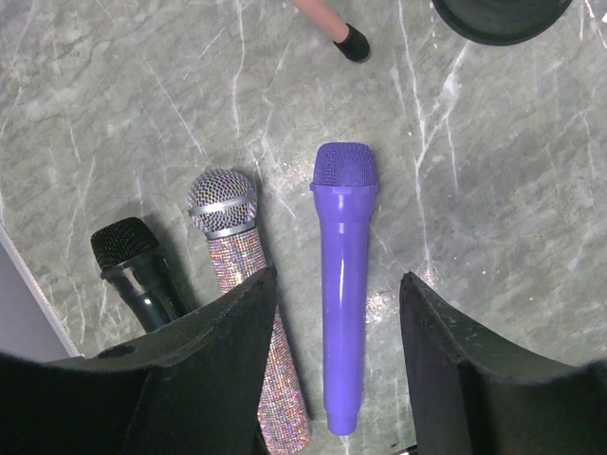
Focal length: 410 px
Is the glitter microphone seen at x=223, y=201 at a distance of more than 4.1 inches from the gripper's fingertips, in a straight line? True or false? True
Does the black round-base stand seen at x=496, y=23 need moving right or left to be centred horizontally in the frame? Left
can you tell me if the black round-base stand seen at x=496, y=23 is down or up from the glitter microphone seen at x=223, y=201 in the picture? Up
